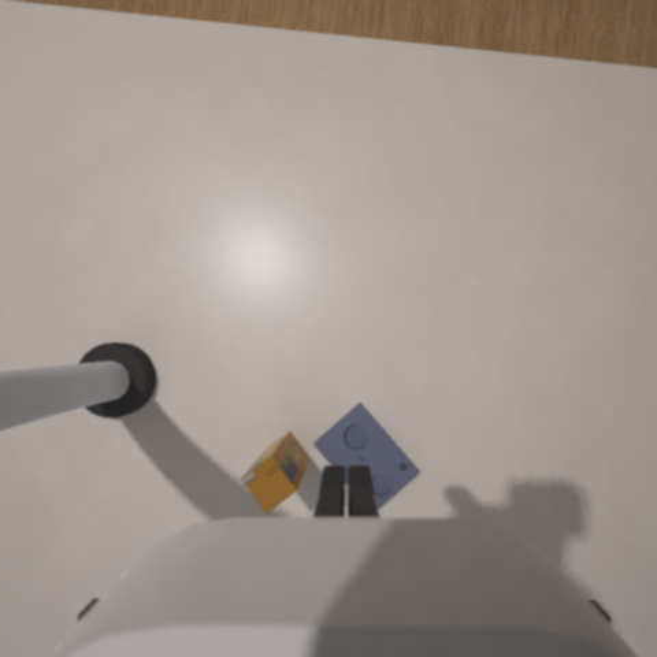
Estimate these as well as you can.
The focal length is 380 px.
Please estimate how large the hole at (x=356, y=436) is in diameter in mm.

30

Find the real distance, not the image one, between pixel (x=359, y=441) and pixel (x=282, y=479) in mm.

123

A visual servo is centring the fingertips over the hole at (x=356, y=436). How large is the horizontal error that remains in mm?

53

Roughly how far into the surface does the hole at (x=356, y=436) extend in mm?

7

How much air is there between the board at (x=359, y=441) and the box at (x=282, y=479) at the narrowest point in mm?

15

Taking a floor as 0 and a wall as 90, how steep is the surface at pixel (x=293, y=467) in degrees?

90

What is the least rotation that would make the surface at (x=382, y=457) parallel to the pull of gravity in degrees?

90

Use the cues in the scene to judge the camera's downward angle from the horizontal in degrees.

85

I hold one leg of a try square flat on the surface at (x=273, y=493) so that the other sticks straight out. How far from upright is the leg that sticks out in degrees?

0

